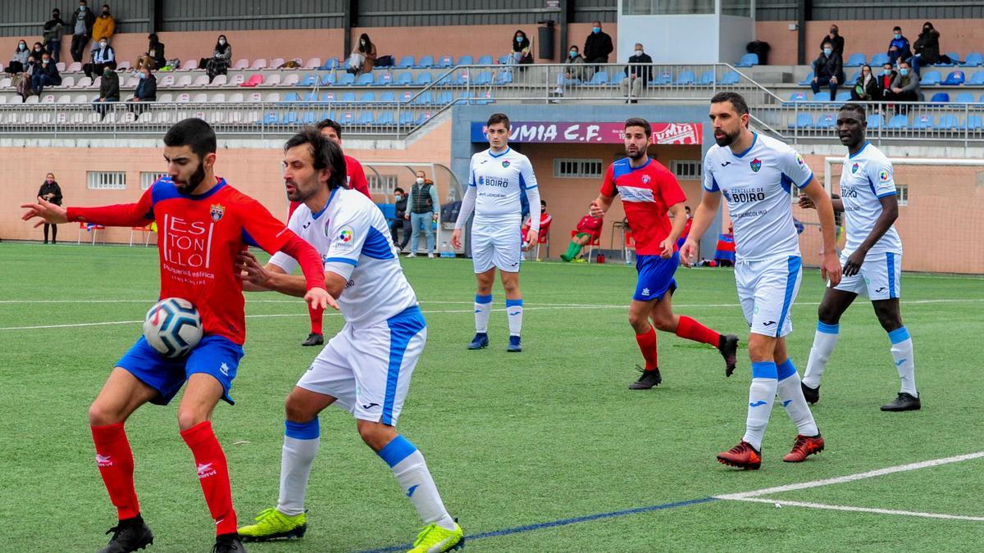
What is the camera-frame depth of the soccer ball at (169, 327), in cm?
556.6
